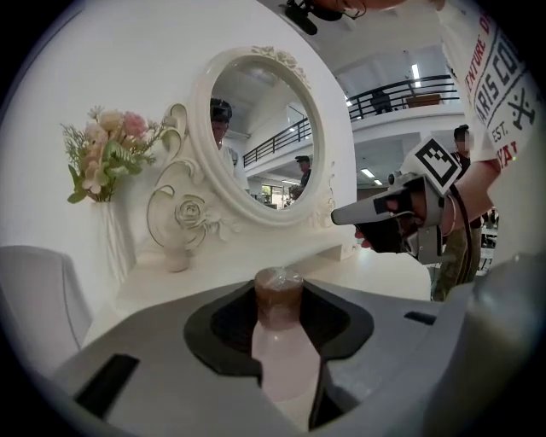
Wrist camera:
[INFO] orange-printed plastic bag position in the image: no orange-printed plastic bag in view
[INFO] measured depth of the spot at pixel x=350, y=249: 465 mm
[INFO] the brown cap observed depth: 74 mm
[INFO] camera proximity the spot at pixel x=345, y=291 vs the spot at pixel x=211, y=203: the spot at pixel x=345, y=291
